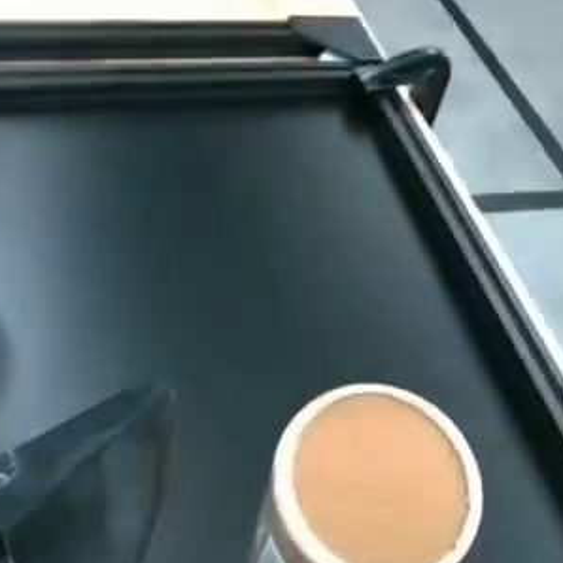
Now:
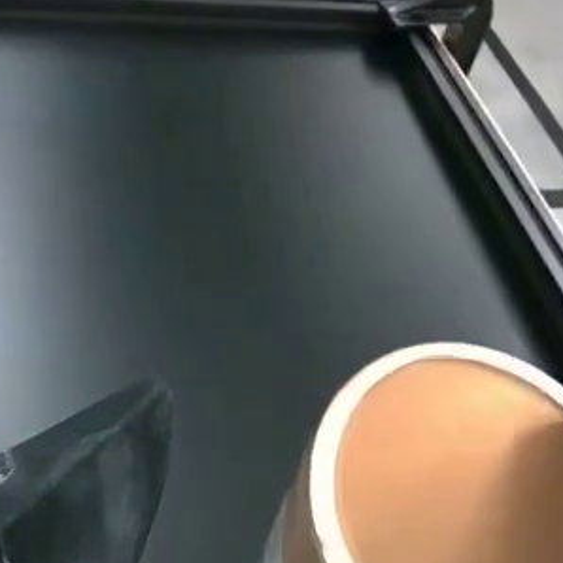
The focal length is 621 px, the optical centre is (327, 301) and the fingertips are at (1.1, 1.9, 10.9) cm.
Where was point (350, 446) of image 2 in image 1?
[302, 454]
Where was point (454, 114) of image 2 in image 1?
[415, 168]
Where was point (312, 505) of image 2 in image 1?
[278, 504]
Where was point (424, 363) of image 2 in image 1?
[358, 397]
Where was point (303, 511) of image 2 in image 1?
[274, 508]
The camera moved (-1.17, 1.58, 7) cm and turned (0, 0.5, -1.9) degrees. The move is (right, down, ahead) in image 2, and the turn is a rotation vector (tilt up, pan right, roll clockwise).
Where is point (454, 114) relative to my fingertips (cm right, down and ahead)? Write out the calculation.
Same point in image 1: (415, 168)
Lens distortion: small
Without the rotation = (415, 168) rotated by (0, -0.5, 1.9) degrees = (414, 171)
Disparity in y = 171 − 114 = 57 px
Pixels from centre = 171 − 301 = -130 px
Depth = (focal length × move down − pixels from centre × move ahead) / disparity = (621 × 1.58 − (-130) × 7) / 57 = (981.18 − (-910)) / 57 = 1891.18 / 57 = 33.2 cm
Right of the camera = (x − centre x) × depth / focal length = (454 − 327) × 33.2 / 621 = 6.8 cm
Down from the camera = (y − centre y) × depth / focal length = (114 − 301) × 33.2 / 621 = -10.0 cm
From the fingertips = (right, down, depth) − fingertips = (6.8, -10.0, 33.2) − (1.1, 1.9, 10.9) = (5.7, -11.9, 22.3) cm
Between the fingers? no
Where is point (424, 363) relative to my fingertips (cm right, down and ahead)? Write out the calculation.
Same point in image 1: (358, 397)
Lens distortion: small
Without the rotation = (358, 397) rotated by (0, -0.5, 1.9) degrees = (349, 398)
Disparity in x = 349 − 424 = -75 px
Pixels from centre = 349 − 327 = 22 px
Depth = (focal length × move right − pixels from centre × move ahead) / disparity = (621 × (-1.17) − 22 × 7) / (-75) = (-726.57 − 154) / (-75) = -880.57 / (-75) = 11.7 cm
Right of the camera = (x − centre x) × depth / focal length = (424 − 327) × 11.7 / 621 = 1.8 cm
Down from the camera = (y − centre y) × depth / focal length = (363 − 301) × 11.7 / 621 = 1.2 cm
From the fingertips = (right, down, depth) − fingertips = (1.8, 1.2, 11.7) − (1.1, 1.9, 10.9) = (0.7, -0.7, 0.8) cm
Between the fingers? maybe
